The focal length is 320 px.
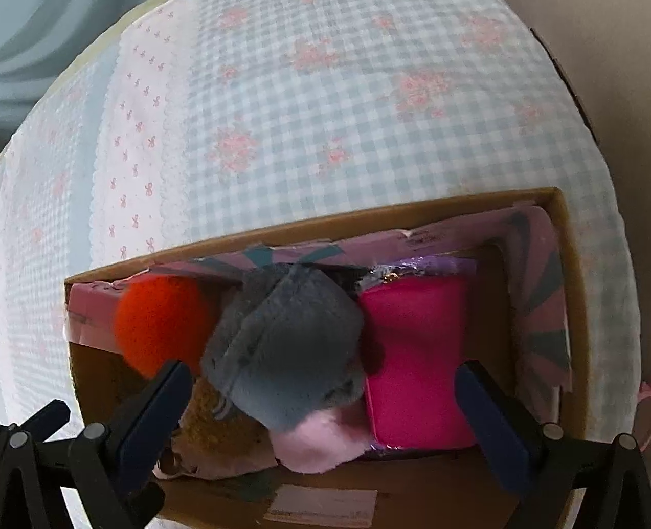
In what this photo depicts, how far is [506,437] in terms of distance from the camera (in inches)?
2.67

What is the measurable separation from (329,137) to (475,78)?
13.5 centimetres

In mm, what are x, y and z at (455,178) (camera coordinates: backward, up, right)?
(-203, 61, 92)

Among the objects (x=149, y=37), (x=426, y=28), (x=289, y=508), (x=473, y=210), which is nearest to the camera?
(x=473, y=210)

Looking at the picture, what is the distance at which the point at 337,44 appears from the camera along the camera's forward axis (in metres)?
0.242

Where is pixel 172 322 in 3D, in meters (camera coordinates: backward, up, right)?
(-0.165, -0.033, -0.089)

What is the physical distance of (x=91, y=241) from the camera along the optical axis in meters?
0.308

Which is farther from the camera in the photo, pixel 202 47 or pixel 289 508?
pixel 202 47

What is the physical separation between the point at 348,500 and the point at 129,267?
0.625 feet

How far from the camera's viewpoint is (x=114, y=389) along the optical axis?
19.7cm

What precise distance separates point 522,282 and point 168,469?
0.265m

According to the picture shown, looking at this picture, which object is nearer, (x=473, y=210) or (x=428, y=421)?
(x=473, y=210)

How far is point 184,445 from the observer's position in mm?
171

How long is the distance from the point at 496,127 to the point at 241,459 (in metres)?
0.299

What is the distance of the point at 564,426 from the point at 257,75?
0.346 m

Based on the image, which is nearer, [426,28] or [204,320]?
[204,320]

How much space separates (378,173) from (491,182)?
8.3 cm

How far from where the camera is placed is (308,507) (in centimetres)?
14.7

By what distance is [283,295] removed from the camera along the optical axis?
16.1 centimetres

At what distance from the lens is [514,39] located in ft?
0.640

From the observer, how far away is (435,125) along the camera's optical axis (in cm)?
21.1

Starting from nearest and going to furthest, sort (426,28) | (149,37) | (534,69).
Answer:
(534,69), (426,28), (149,37)

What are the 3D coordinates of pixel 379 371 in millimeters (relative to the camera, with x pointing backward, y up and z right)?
(-161, -57, 29)
